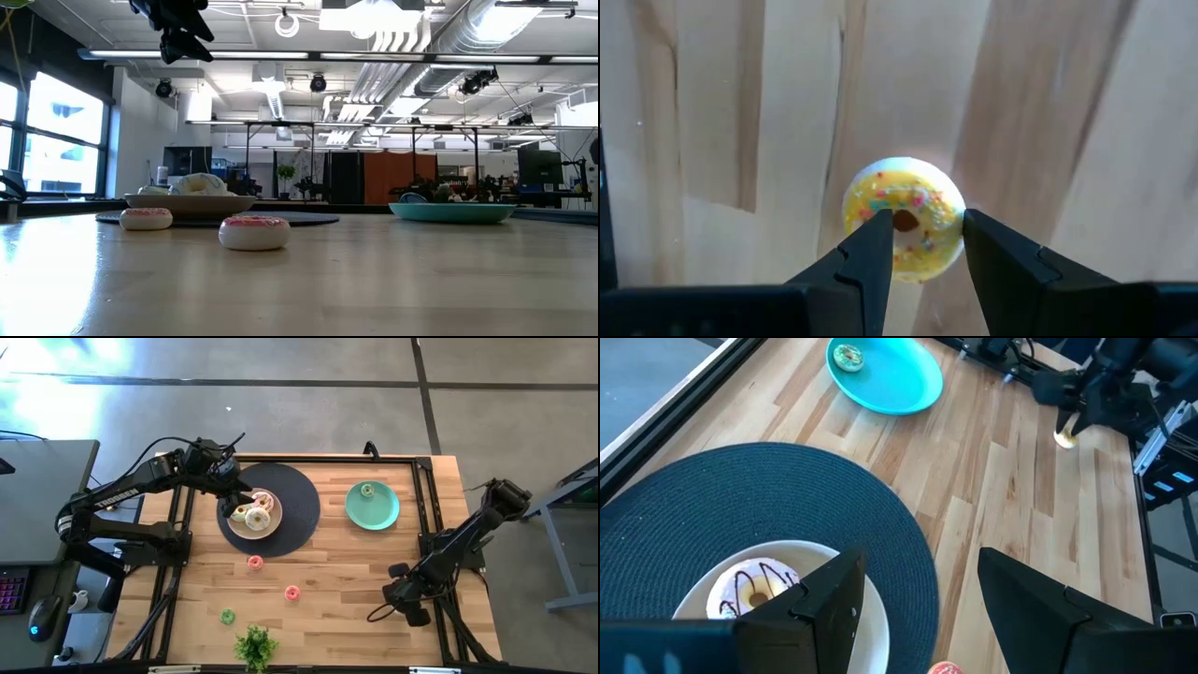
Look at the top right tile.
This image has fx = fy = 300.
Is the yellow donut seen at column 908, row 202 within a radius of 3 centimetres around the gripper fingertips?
yes
